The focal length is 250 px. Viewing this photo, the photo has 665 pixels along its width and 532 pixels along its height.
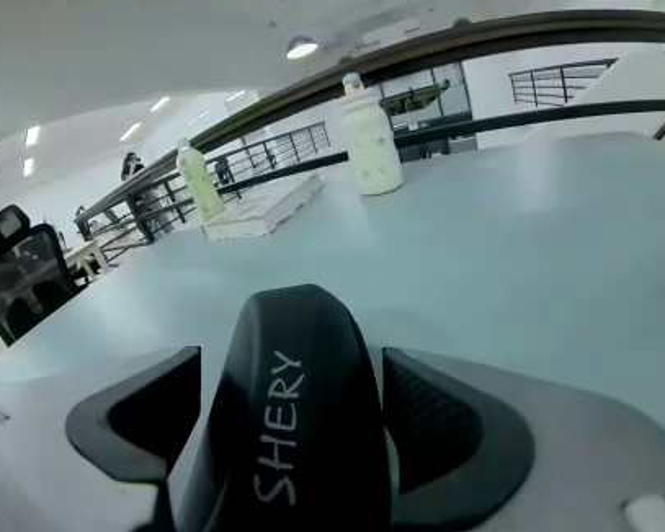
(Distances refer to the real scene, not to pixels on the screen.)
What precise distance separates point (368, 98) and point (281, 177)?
51.6 centimetres

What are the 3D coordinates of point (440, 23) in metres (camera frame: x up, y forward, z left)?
(5.580, 4.139, -2.894)

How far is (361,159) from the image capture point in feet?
1.30

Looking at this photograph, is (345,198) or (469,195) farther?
(345,198)

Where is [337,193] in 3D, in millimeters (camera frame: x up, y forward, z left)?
(153, 513, -13)

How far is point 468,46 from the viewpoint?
1.342 ft

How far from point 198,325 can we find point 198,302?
0.05m

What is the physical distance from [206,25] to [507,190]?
4.54 m

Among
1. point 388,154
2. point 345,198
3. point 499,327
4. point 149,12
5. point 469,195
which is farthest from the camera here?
point 149,12

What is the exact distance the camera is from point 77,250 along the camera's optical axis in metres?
1.38

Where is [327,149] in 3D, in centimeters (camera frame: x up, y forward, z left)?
(359.3, 712.0, 7.5)

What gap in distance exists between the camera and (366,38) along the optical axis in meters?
4.57

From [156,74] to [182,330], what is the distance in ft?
14.63

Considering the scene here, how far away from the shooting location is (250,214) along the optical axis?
0.43 metres

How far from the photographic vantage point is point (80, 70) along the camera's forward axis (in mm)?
1507

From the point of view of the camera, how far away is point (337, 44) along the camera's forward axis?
488.2 centimetres

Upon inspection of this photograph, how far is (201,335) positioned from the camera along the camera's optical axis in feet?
0.75

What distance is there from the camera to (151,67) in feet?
7.56

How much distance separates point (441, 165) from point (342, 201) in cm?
22.8

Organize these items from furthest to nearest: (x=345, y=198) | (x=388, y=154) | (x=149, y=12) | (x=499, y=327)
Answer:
(x=149, y=12) → (x=345, y=198) → (x=388, y=154) → (x=499, y=327)

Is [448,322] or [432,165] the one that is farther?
[432,165]

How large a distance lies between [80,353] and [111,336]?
0.06 metres

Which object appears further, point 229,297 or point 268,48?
point 268,48
